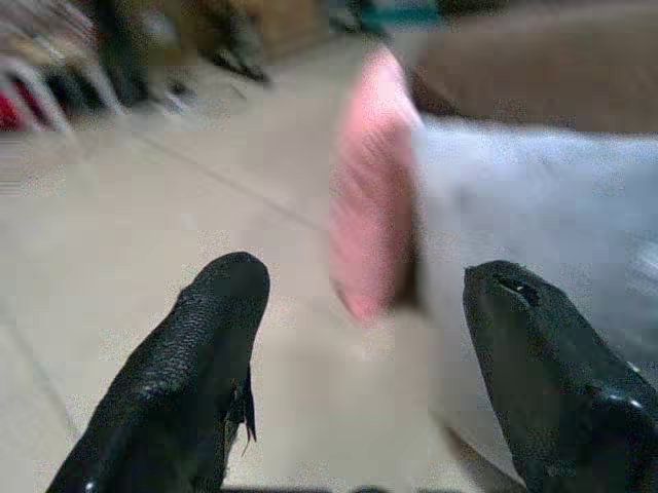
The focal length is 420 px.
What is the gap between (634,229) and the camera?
0.987 feet

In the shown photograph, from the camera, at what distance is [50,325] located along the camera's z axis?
769 millimetres

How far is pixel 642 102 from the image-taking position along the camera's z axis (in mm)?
365

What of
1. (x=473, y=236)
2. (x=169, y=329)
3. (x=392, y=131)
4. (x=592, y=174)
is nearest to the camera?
(x=169, y=329)

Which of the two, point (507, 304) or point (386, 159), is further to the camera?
point (386, 159)

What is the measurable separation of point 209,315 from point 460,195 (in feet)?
1.190

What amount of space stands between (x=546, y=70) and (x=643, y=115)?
0.325 feet

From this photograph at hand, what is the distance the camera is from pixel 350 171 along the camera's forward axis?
1.826ft

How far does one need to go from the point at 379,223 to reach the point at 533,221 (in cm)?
27.3

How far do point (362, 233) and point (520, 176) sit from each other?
29.1cm

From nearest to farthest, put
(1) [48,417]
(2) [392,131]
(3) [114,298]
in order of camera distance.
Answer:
(2) [392,131] → (1) [48,417] → (3) [114,298]

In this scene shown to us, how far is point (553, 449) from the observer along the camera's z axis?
0.218 feet

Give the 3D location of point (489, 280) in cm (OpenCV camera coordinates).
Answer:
(3.3, 0.8, 8.9)

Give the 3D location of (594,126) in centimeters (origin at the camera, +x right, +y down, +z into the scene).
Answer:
(23.8, -10.9, 38.5)

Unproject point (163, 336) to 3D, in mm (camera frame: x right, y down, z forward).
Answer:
(-27, 14, 65)

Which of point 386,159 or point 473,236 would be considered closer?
point 473,236

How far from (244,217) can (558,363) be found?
874 mm

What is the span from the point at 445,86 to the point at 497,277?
18.19 inches

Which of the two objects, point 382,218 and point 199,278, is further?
point 382,218

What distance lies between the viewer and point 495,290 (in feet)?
0.280

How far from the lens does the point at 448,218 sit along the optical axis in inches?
16.26

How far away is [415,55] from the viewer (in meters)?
0.542

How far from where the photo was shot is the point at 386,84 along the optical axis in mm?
510
